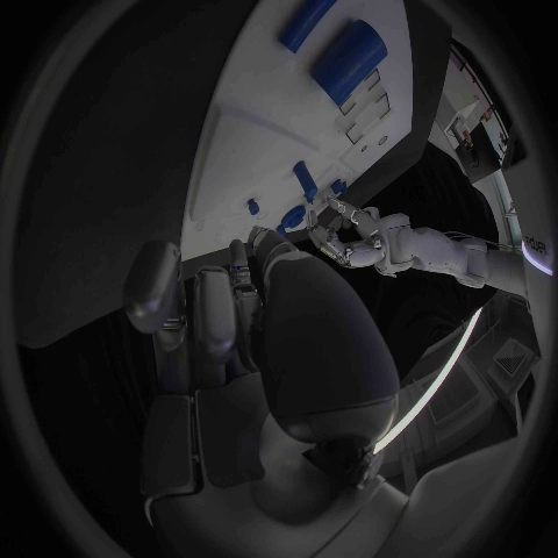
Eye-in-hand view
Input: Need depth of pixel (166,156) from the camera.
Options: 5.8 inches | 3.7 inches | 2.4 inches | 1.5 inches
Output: 3.7 inches
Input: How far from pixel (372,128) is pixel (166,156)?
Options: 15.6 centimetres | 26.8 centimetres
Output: 26.8 centimetres
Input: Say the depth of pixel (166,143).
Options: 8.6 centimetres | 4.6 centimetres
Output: 8.6 centimetres
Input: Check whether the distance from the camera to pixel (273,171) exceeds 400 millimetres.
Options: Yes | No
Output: No
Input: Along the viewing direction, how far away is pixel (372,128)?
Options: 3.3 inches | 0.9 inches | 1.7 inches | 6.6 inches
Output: 6.6 inches
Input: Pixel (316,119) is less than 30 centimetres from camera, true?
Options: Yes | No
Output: Yes
